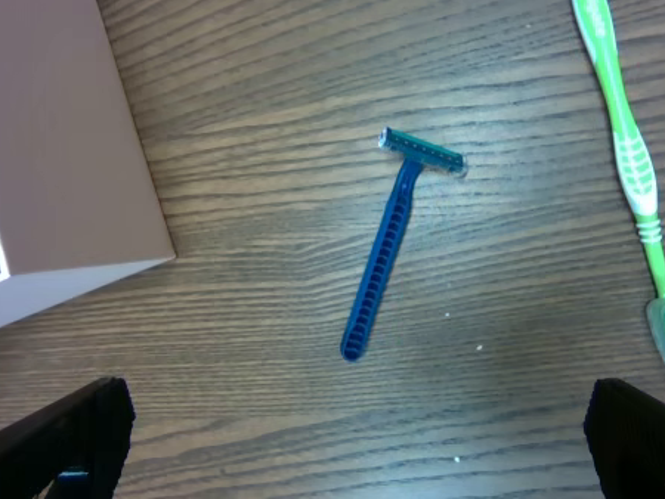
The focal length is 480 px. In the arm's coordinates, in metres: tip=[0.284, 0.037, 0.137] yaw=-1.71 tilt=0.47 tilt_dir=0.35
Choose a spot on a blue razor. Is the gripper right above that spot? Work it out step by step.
Blue razor: pixel (393, 248)
Where the gripper would land: (423, 297)
Offset right in the image ≈ -0.015 m
Offset up in the image ≈ 0.024 m
Image right, in the arm's axes = (cos(yaw), sin(yaw)) = (cos(-1.71), sin(-1.71)) = (-0.139, -0.990)
Image up, in the arm's axes = (-sin(yaw), cos(yaw)) = (0.990, -0.139)
Move = offset right · image right + offset up · image up = -0.015 · (-0.139, -0.990) + 0.024 · (0.990, -0.139) = (0.026, 0.012) m
Target = tip + move = (0.284, 0.037) + (0.026, 0.012) = (0.310, 0.049) m
Length of the move = √(0.026² + 0.012²) = 0.029 m
Lined up (within 0.02 m)? 0.029 ≥ 0.02, so no
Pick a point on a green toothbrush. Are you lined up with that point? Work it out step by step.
Green toothbrush: pixel (630, 151)
Where the gripper would land: (423, 297)
Offset right in the image ≈ 0.089 m
Offset up in the image ≈ 0.069 m
Image right, in the arm's axes = (cos(yaw), sin(yaw)) = (cos(-1.71), sin(-1.71)) = (-0.139, -0.990)
Image up, in the arm's axes = (-sin(yaw), cos(yaw)) = (0.990, -0.139)
Move = offset right · image right + offset up · image up = 0.089 · (-0.139, -0.990) + 0.069 · (0.990, -0.139) = (0.056, -0.098) m
Target = tip + move = (0.284, 0.037) + (0.056, -0.098) = (0.340, -0.061) m
Length of the move = √(0.056² + (-0.098)²) = 0.113 m
Lined up (within 0.02 m)? 0.113 ≥ 0.02, so no
